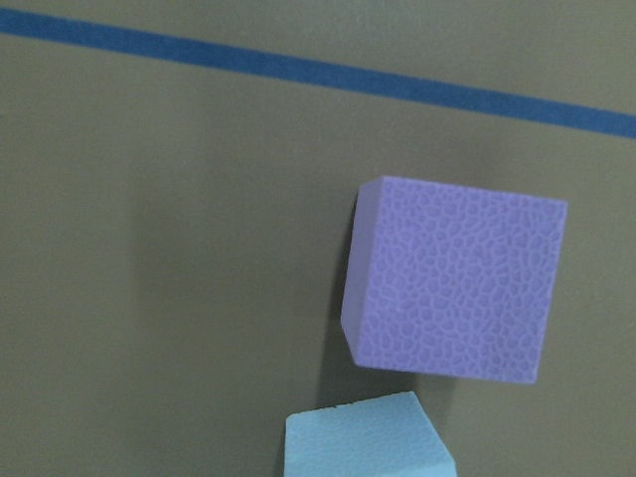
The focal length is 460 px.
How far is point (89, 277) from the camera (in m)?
0.201
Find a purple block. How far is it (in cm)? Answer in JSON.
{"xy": [452, 287], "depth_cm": 14.6}
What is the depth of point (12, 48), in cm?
19.1
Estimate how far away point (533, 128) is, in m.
0.204
